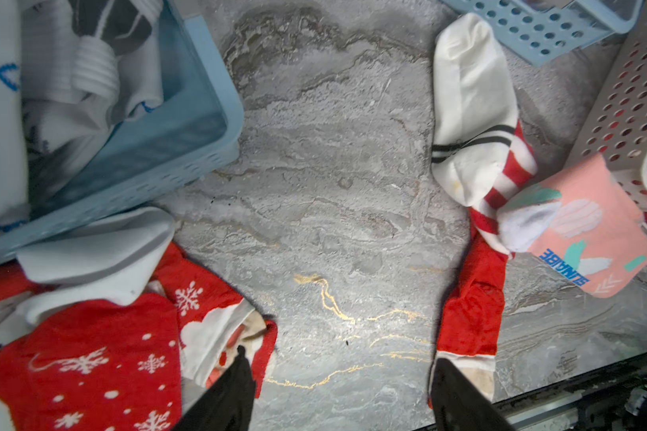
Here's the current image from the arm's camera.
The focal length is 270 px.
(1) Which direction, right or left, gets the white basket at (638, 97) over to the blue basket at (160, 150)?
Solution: left
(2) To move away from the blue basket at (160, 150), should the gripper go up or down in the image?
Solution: down
